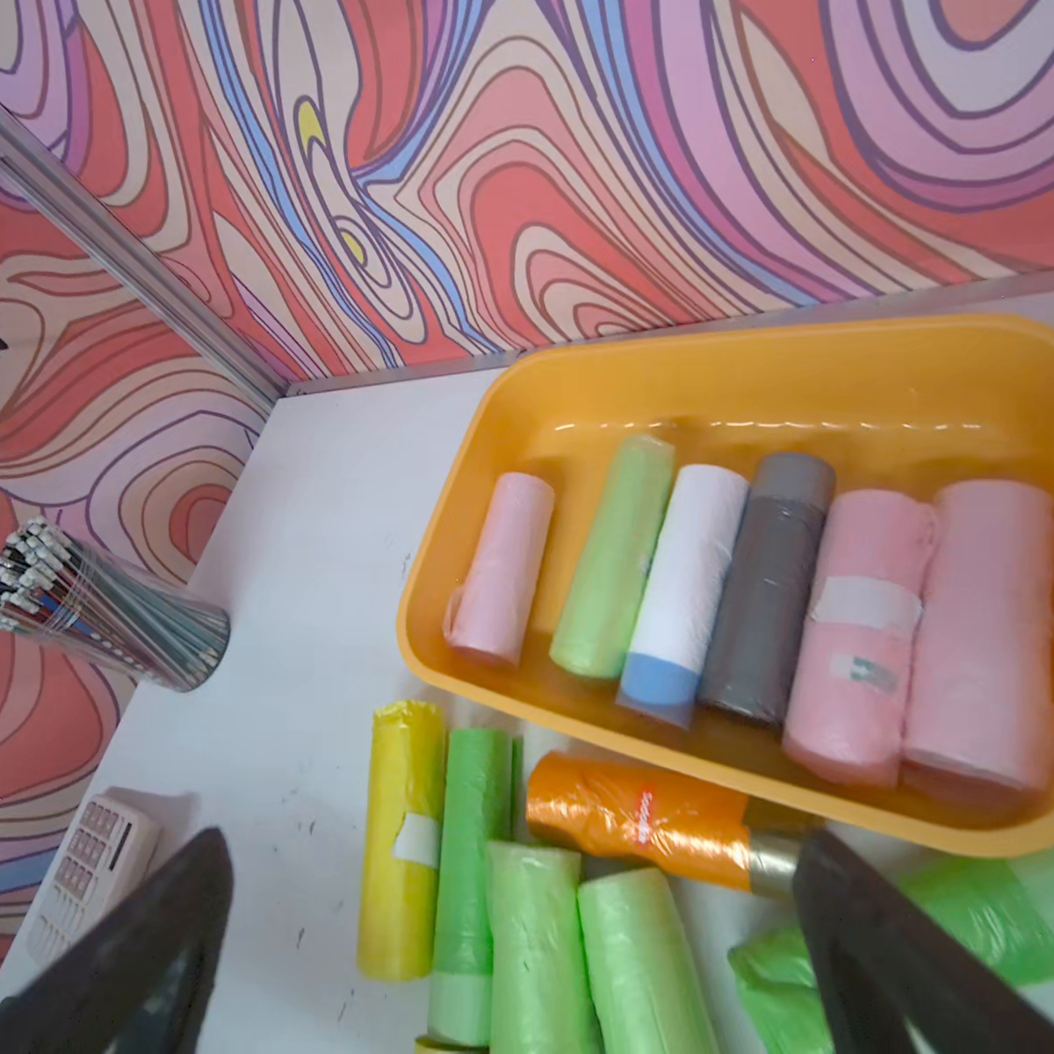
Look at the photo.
1. I'm curious how wide the yellow roll seen at (407, 748) is.
[1] 45mm
[2] 86mm
1
2. How far is the yellow roll seen at (407, 748) from me, looking through this camera?
[1] 641mm
[2] 385mm
[3] 1068mm
[4] 231mm
2
3. Where along the depth axis is the pink roll seen at (882, 529), counting from the camera?
[1] 615mm
[2] 304mm
2
